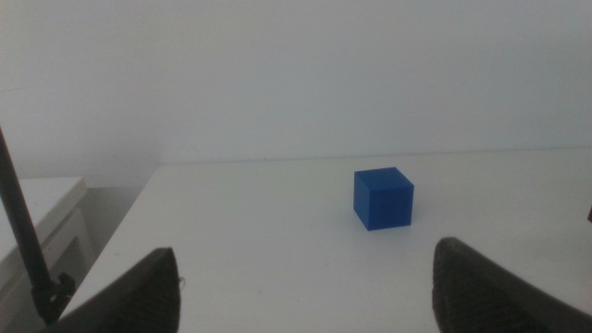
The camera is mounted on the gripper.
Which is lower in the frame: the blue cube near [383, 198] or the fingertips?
the fingertips

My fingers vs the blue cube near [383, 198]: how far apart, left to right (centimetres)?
right 9.0 cm

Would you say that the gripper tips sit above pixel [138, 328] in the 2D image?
yes

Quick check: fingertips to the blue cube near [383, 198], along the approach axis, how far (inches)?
approximately 12.0 in

